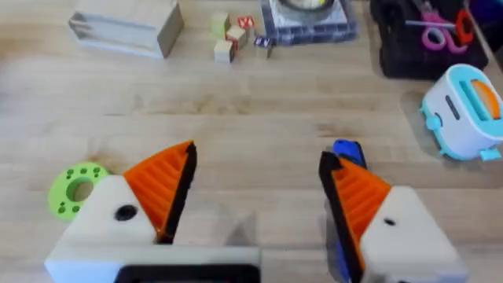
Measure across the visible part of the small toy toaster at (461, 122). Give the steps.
Real size ~ 14.8 cm
Edge pixels: (461, 64), (461, 159)
Size in pixels = 159 - 64 = 95 px
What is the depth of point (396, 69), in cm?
52.2
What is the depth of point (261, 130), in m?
0.489
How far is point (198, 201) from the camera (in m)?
0.431
